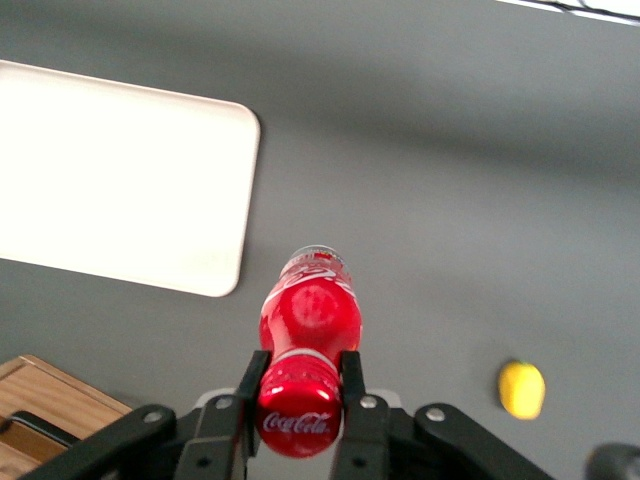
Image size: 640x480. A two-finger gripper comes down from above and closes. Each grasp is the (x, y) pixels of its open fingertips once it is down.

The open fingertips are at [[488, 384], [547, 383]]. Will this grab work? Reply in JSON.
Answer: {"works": true}

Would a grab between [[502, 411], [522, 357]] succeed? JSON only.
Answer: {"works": true}

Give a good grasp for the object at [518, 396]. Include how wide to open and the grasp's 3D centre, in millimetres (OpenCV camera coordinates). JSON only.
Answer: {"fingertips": [[496, 403], [540, 369]], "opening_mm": 82, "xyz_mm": [286, 215, 565]}

